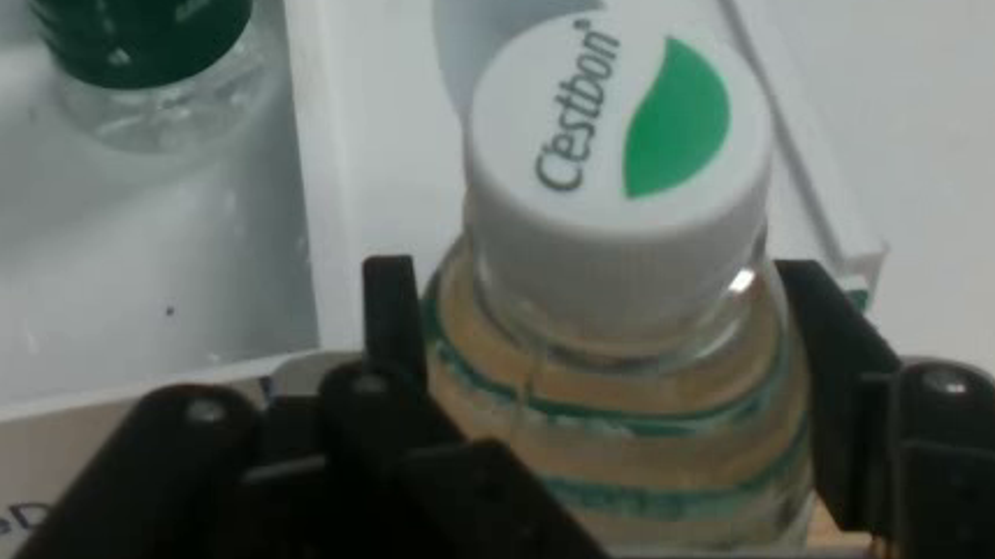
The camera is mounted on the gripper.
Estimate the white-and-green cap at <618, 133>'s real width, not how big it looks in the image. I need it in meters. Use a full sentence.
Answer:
The white-and-green cap at <618, 133> measures 0.029 meters across.
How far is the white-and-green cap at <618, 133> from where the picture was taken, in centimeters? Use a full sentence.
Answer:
Looking through the camera, the white-and-green cap at <618, 133> is about 14.1 centimeters away.
